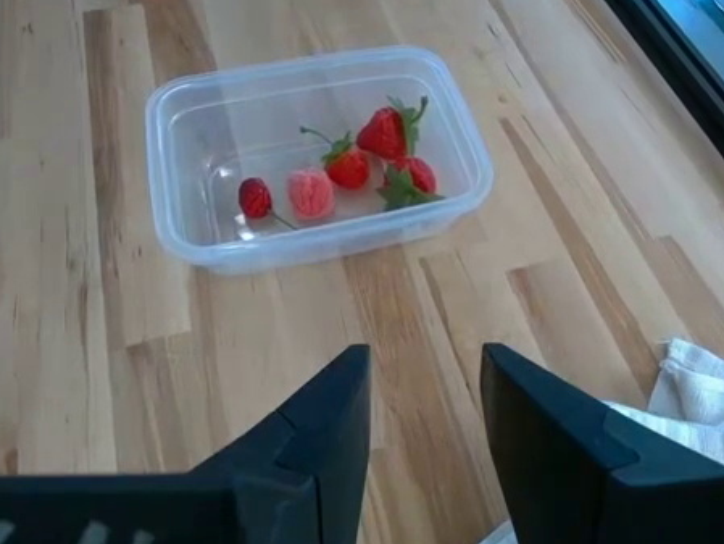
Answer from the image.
Report the depth value at point [441, 241]. Tell me briefly.
=> Point [441, 241] is at a depth of 0.316 m.
From where this photo was taken, how far away is point [134, 275]? Tell me briefly.
=> Seen from the camera, point [134, 275] lies at a depth of 0.296 m.
Estimate depth: point [444, 207]. Tell me briefly.
=> Seen from the camera, point [444, 207] lies at a depth of 0.276 m.
